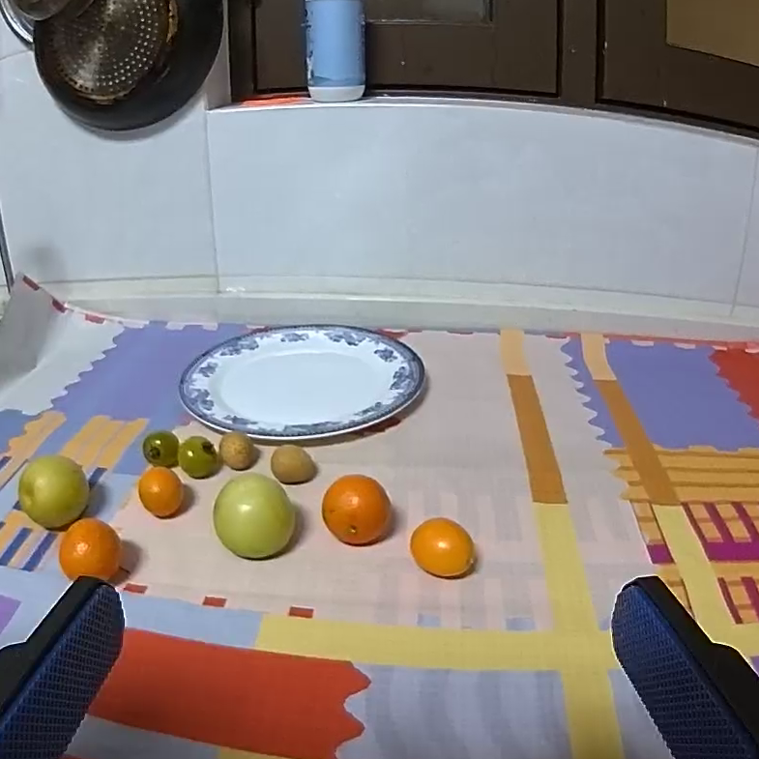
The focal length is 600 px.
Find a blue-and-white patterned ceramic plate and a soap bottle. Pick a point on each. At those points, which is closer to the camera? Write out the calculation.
Blue-and-white patterned ceramic plate: at (281, 380), depth: about 54.2 cm
Soap bottle: at (335, 1), depth: about 48.4 cm
Depths: 48.4 < 54.2
Closer to the camera: soap bottle
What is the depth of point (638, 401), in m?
0.509
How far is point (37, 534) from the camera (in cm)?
35.3
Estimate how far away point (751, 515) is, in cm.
36.0
